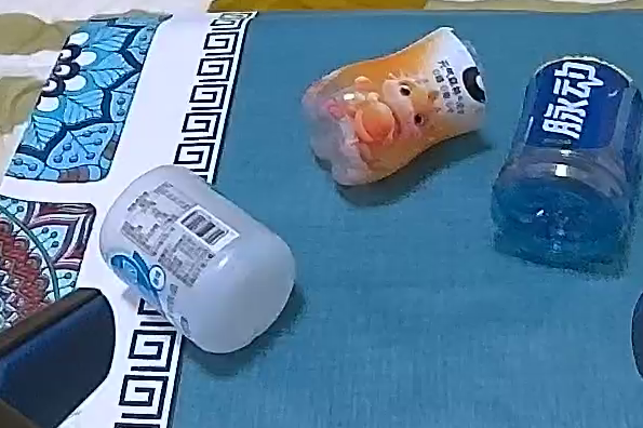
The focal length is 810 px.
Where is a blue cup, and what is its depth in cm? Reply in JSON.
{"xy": [568, 161], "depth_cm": 34.8}
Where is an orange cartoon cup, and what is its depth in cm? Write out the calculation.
Position in the image: (396, 104)
Opposite edges: (311, 144), (482, 75)
Size in the image = √((482 − 311)² + (144 − 75)²) = 184 px
Physical size ≈ 9.3 cm
Depth = focal length × physical size ÷ size in the image = 810 × 9.3 ÷ 184 = 40.9 cm
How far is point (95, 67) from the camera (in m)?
0.510
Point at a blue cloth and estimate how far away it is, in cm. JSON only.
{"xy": [433, 377], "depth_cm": 34.4}
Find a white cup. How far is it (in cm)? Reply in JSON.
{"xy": [196, 255], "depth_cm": 32.7}
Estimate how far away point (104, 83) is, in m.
0.498
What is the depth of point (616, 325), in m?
0.355
